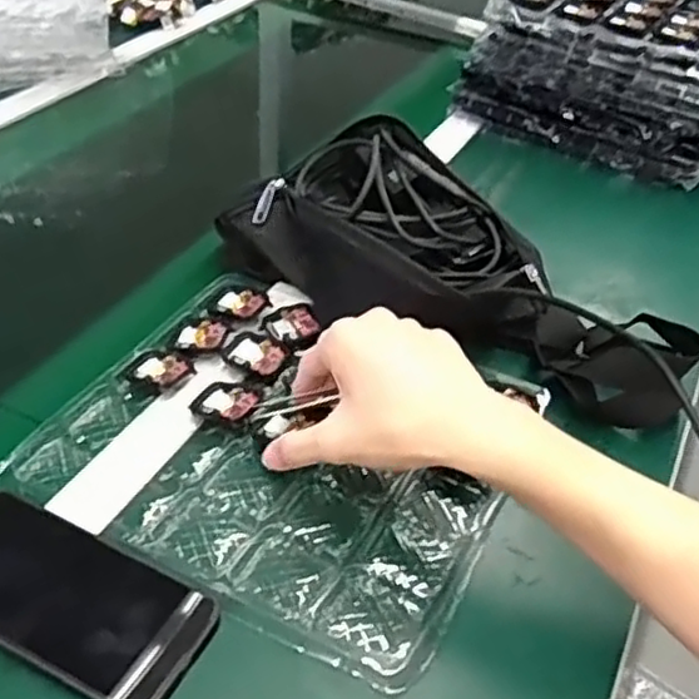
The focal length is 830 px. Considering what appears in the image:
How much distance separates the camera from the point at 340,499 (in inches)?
20.33

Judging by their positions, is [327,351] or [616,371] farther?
[616,371]

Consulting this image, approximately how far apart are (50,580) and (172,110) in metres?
1.001

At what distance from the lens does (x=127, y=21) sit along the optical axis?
3.742 ft

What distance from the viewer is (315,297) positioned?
2.212 feet

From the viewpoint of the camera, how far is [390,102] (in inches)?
54.95

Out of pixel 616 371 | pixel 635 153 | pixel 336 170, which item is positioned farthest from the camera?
pixel 635 153

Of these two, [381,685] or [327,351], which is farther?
[327,351]

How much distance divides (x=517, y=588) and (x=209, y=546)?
0.185 meters

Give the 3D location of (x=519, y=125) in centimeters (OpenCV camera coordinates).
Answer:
(18.8, -24.7, 94.3)

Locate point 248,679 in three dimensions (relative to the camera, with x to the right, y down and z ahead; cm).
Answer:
(-5.2, 16.9, 41.1)

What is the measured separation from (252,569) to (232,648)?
52 millimetres

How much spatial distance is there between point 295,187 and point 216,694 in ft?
1.301

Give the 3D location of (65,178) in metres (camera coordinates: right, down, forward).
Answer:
(-0.365, -0.219, 1.075)

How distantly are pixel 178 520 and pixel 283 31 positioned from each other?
3.708 feet

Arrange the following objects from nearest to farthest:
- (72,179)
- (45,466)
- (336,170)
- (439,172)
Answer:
(45,466), (439,172), (336,170), (72,179)

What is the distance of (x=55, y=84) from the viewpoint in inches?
38.03

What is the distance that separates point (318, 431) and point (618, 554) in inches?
6.85

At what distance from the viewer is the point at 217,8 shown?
49.28 inches

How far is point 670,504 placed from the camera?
16.57 inches

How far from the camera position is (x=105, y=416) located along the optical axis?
557 millimetres

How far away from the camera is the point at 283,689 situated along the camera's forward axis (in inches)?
16.13

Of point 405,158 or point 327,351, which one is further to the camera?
point 405,158
